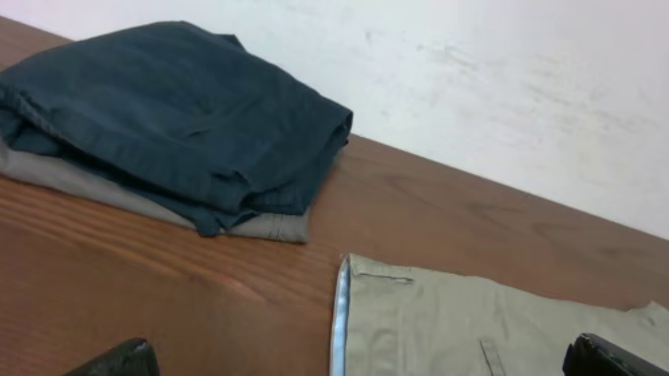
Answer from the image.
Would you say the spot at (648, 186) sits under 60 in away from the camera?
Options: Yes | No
Yes
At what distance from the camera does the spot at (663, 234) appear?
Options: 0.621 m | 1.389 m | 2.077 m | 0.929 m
0.621 m
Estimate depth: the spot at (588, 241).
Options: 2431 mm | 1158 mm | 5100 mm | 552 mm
552 mm
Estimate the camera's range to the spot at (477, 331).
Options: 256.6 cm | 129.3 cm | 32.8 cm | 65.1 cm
32.8 cm
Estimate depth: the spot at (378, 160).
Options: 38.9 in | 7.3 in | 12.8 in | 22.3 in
22.3 in
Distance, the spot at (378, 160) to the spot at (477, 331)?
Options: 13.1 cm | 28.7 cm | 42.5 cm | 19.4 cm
28.7 cm
